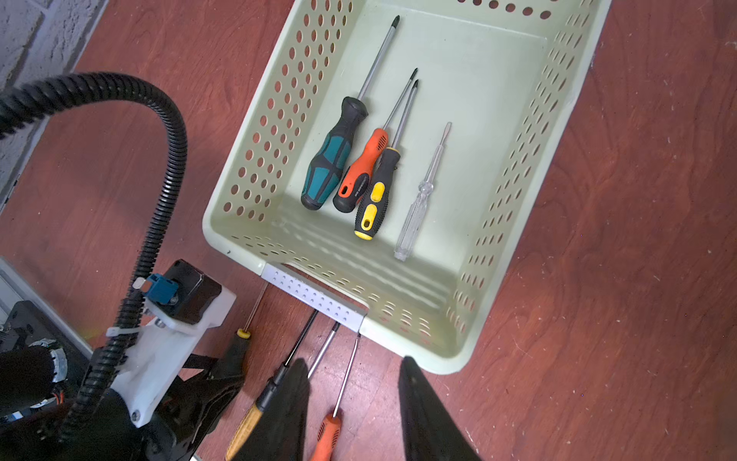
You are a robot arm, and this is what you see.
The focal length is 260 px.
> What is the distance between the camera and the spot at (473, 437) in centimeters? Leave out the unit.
22.0
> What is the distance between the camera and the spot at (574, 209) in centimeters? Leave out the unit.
22.3
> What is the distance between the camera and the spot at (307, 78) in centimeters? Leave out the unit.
25.4
